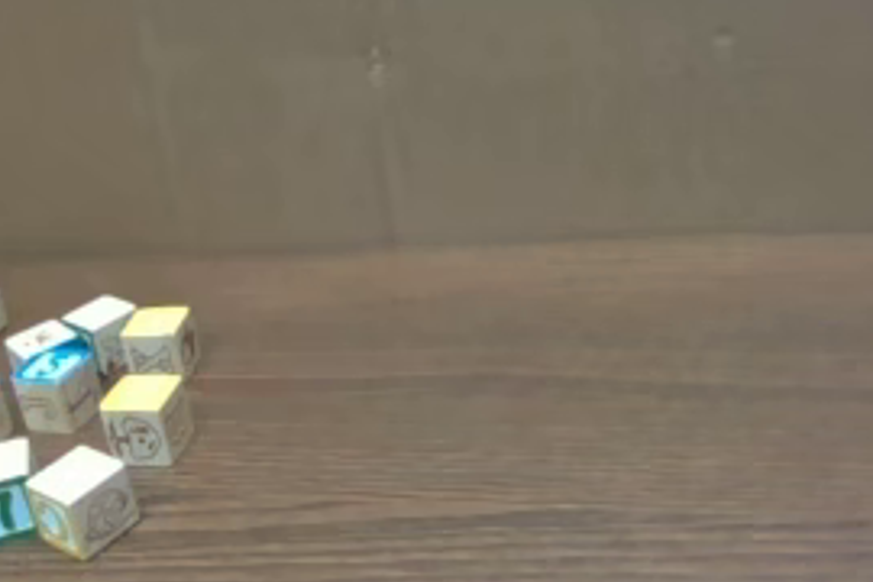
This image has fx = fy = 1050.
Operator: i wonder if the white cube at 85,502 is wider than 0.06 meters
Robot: No.
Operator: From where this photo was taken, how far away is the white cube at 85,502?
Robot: That's 41.1 centimeters.
